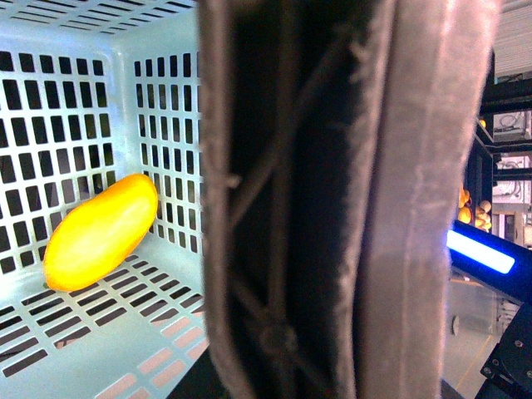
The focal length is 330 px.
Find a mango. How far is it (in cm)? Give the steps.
Position in the image: (100, 233)
Edges: (78, 206), (122, 261)
Span in pixels = √((122 - 78)² + (261 - 206)²) = 70 px
Real span ≈ 6.1 cm
Depth = focal length · real span / span in pixels = 330 · 6.1 / 70 = 28.8 cm
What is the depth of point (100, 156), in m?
0.301
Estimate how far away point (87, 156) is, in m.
0.293
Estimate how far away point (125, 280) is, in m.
0.300
